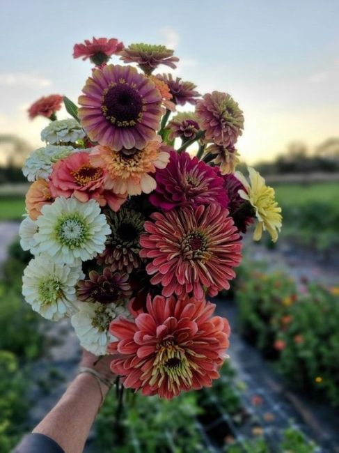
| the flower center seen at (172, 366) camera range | 66 centimetres |
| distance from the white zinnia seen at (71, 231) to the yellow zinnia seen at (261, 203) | 20 centimetres |
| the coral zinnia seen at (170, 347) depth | 66 centimetres |
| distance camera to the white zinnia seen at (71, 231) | 66 centimetres |
